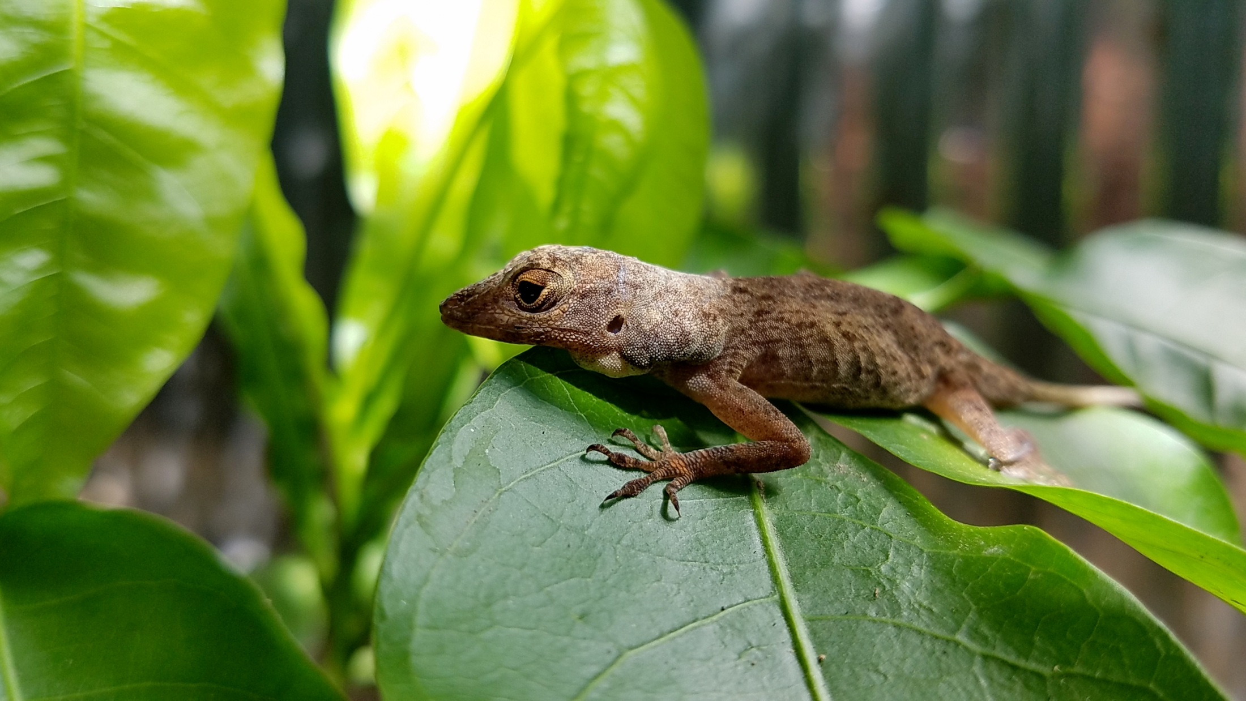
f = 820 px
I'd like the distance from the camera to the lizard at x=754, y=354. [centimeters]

6.6 cm

